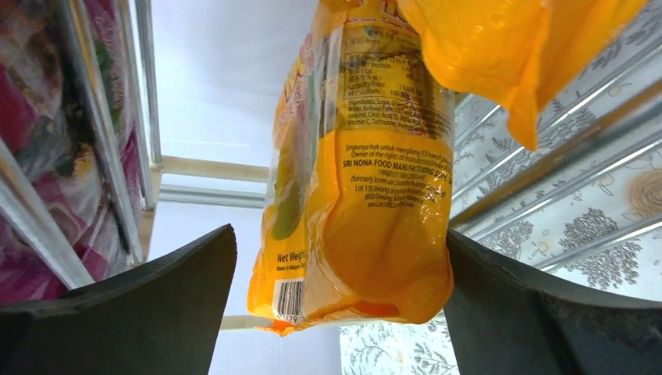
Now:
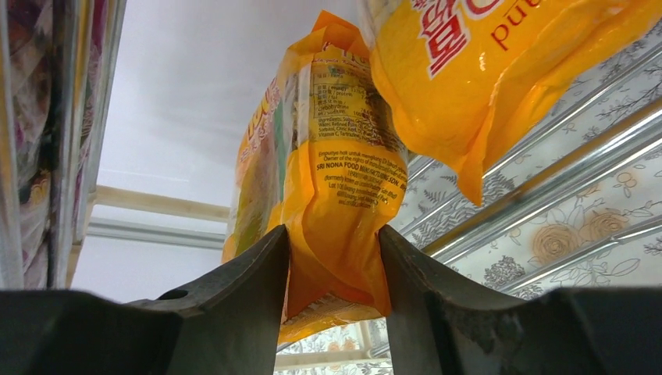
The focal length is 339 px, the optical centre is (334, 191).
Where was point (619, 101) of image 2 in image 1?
out of view
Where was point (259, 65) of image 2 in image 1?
[299, 15]
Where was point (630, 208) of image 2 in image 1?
out of view
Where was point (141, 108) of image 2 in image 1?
[194, 78]
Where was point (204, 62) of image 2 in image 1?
[243, 21]
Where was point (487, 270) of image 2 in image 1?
[568, 225]
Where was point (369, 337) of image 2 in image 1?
hidden
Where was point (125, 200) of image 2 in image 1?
[187, 168]
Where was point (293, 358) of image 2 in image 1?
hidden
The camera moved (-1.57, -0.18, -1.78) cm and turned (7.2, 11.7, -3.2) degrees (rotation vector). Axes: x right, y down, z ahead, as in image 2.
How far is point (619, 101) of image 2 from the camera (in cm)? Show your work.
In image 1: out of view, so can't triangulate
Depth by eye: about 27.5 cm
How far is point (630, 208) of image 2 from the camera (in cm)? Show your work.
In image 1: out of view, so can't triangulate
Depth by eye: about 25.5 cm
